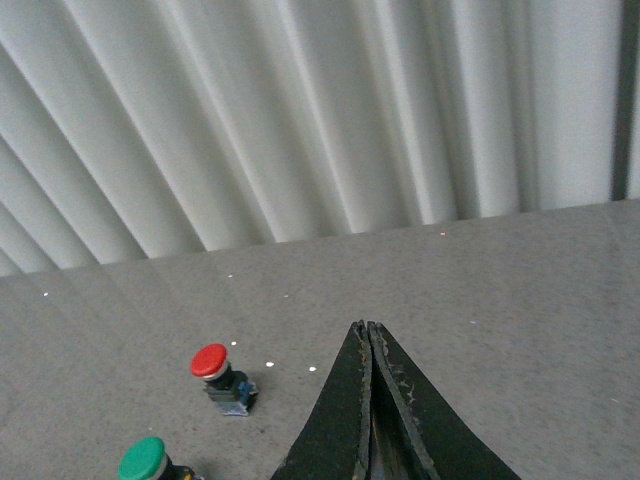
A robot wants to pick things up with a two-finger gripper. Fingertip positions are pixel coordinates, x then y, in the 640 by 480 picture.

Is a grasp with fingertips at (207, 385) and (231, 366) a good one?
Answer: No

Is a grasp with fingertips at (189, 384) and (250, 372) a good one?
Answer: Yes

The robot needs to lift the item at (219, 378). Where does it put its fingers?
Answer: [[194, 395], [244, 357]]

